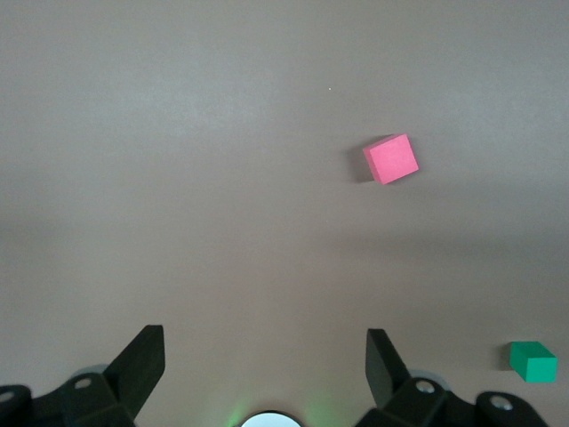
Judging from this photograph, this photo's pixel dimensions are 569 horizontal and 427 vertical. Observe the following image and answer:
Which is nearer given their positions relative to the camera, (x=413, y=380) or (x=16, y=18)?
(x=413, y=380)

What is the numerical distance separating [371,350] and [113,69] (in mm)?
620

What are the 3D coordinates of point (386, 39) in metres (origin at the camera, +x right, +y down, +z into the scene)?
(0.157, -0.282, 0.542)

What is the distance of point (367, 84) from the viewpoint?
55.8cm

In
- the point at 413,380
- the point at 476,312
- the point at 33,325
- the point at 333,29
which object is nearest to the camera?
the point at 413,380

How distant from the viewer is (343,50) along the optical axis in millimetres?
549

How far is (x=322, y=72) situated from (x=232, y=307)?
0.45m

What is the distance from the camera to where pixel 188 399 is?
71.0cm

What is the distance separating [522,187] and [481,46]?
0.24m

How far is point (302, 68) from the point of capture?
0.56 meters

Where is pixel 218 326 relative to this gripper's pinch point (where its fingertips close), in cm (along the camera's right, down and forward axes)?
(-12.4, 15.1, 50.6)

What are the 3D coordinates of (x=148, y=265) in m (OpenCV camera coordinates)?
(-0.261, 0.091, 0.648)

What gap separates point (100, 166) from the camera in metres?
0.61

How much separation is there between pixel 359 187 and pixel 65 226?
0.55 metres

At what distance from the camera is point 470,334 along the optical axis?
0.65 m

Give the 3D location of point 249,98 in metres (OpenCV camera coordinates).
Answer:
(-0.063, -0.198, 0.573)

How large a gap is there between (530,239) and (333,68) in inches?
17.84

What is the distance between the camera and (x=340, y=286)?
639 millimetres

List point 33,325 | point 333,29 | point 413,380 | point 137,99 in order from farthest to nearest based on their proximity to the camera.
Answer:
point 33,325, point 137,99, point 333,29, point 413,380

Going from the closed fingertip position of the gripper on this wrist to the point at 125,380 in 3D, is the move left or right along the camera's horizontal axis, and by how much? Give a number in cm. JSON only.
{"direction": "left", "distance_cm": 4.5}

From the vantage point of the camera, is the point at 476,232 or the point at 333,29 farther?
the point at 476,232

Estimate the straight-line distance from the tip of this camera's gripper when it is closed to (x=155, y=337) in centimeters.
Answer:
5.1

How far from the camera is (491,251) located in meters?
0.61

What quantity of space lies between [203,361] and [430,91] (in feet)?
2.13

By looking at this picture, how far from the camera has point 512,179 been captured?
0.58 meters

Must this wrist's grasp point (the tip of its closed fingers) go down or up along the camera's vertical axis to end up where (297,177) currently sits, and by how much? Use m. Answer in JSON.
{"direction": "up", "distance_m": 0.131}
